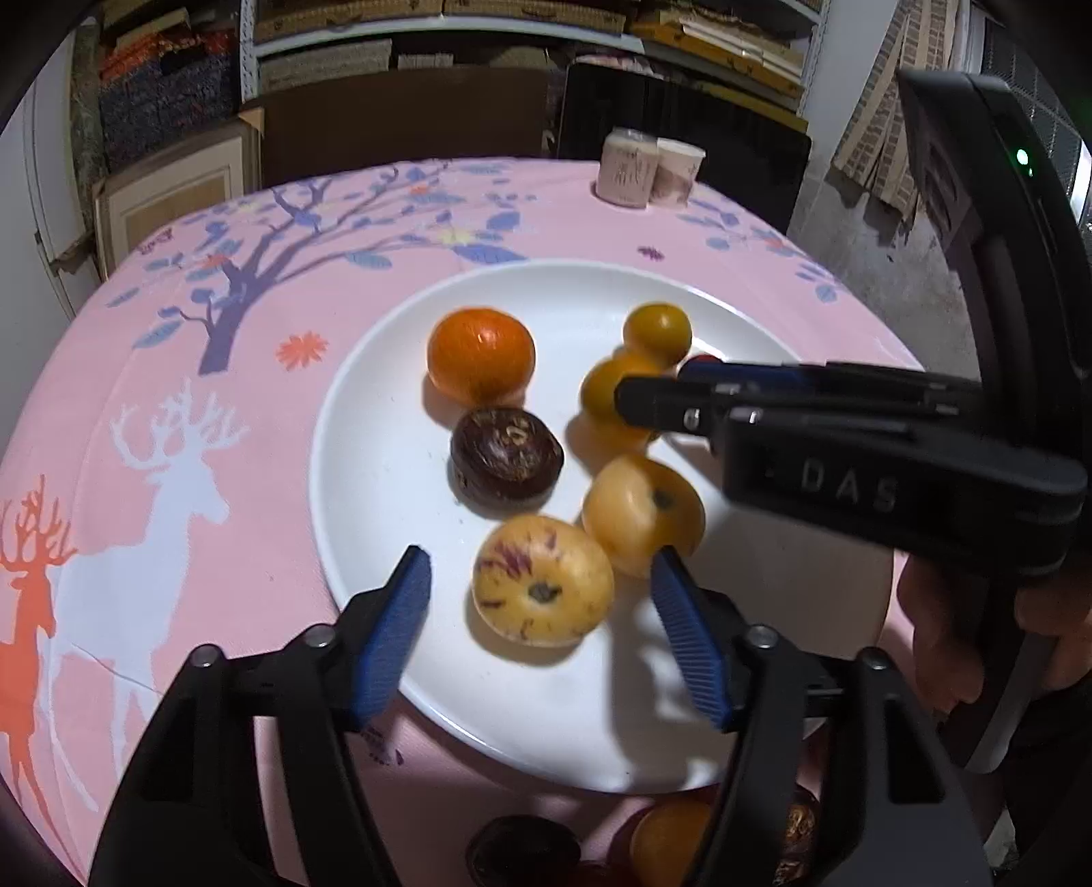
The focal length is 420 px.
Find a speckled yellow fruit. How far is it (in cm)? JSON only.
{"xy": [544, 580], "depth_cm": 10.8}
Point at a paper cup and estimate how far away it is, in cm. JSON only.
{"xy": [680, 161], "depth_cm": 39.5}
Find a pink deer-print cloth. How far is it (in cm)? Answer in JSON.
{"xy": [324, 256], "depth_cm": 28.2}
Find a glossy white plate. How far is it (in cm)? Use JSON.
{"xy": [600, 716], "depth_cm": 11.4}
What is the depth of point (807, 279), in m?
0.38
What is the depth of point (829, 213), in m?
1.16
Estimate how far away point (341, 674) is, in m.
0.07
